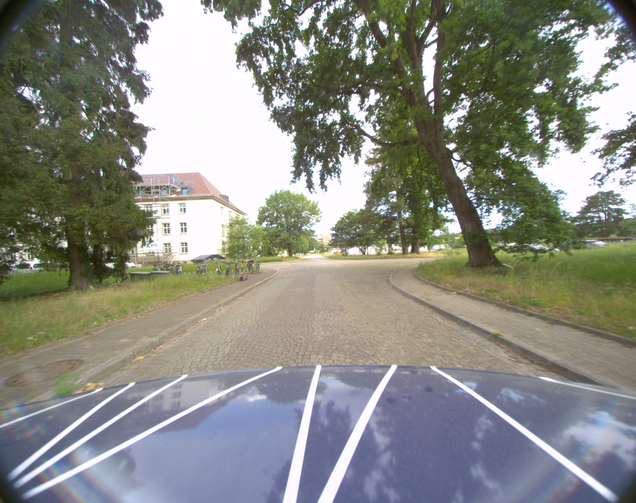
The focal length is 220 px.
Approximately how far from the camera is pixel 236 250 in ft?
130

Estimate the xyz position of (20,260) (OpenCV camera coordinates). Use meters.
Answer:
(-9.66, 0.20, 7.22)

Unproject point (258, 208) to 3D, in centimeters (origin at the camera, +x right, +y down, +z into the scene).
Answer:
(-1541, -1154, 5719)

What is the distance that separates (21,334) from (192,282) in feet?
20.2

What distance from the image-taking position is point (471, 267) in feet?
39.8

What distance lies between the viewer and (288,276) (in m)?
15.6

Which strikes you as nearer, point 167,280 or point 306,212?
point 167,280

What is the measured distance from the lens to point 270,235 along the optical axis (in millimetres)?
55106

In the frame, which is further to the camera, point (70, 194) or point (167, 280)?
point (167, 280)

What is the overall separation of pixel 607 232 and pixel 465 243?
10991 cm

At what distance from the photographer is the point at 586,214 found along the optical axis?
3140 inches

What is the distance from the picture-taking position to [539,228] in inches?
317

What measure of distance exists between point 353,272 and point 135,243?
13183 mm

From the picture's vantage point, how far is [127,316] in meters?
6.02

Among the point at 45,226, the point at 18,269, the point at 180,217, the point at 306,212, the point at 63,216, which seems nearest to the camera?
the point at 45,226

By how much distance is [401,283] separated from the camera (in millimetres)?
10298

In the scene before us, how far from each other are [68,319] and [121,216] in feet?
15.1

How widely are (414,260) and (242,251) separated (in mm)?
27579

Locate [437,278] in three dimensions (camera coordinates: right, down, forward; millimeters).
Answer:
(4988, 1047, 9394)

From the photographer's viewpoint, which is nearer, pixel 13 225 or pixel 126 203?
pixel 13 225

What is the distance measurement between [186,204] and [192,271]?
85.0 ft

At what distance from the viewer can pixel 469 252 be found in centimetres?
1212

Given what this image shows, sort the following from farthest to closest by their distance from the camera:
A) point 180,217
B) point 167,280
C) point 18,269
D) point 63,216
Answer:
point 180,217 > point 167,280 > point 18,269 > point 63,216
